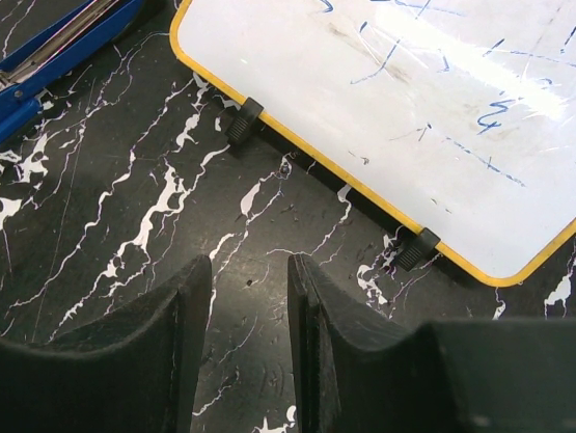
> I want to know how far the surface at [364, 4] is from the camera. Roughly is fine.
Approximately 256mm.
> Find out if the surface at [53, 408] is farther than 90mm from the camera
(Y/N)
N
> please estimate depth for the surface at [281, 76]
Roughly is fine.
276mm, roughly.
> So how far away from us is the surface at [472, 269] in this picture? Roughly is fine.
Roughly 280mm.
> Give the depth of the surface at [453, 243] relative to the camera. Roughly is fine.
279mm from the camera.
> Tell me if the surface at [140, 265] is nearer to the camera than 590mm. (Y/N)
Y
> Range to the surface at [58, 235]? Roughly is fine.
280mm, roughly.
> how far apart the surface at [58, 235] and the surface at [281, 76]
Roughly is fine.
About 191mm, straight-line.
